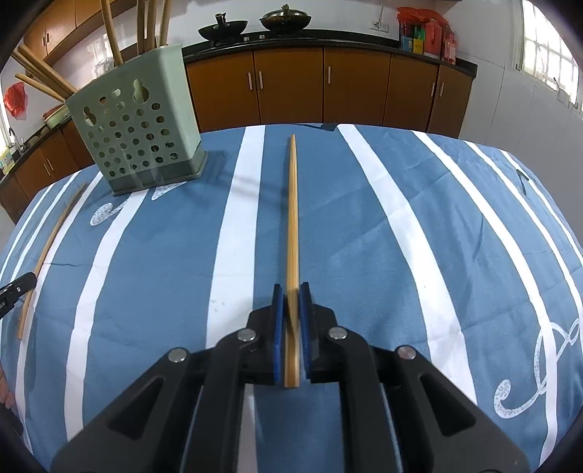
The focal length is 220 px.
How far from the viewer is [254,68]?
94.3 centimetres

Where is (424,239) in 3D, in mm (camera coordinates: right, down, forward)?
(105, 2, 153)

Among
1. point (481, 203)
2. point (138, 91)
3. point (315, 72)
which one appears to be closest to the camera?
point (138, 91)

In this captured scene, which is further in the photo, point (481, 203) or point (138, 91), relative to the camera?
point (481, 203)

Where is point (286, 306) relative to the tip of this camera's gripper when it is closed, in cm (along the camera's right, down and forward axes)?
(-0.3, 0.1, -1.3)

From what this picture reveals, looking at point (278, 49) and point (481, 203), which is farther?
point (278, 49)

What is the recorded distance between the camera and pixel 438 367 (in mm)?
92

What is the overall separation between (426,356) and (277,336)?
9.2 centimetres

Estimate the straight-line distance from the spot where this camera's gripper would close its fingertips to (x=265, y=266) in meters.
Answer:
0.029

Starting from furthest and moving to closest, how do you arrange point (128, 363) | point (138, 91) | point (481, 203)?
point (481, 203) > point (138, 91) > point (128, 363)

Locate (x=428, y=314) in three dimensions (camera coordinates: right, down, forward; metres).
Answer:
(0.087, 0.049, 0.115)

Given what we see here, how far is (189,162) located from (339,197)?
15.2 centimetres

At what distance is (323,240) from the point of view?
157 millimetres

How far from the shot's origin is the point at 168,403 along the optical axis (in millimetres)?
41

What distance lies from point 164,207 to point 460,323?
0.854 ft

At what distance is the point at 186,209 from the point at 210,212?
0.087ft

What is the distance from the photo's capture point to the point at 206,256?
15.2 centimetres

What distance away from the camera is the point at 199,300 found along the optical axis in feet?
0.426

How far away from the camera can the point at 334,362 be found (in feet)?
0.214

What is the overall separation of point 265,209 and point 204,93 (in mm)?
1239

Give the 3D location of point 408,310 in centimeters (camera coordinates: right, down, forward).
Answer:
(7.2, 4.5, 11.8)

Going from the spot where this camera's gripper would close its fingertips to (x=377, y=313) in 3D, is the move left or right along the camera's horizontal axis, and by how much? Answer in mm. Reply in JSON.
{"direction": "right", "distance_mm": 50}

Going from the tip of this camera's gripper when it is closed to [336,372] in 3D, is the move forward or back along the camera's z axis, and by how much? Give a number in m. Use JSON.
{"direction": "back", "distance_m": 0.067}

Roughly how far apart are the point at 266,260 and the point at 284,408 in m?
0.094

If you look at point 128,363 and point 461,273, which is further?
point 461,273

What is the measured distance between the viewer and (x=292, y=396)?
0.093 m

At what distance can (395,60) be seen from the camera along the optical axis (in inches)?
35.88
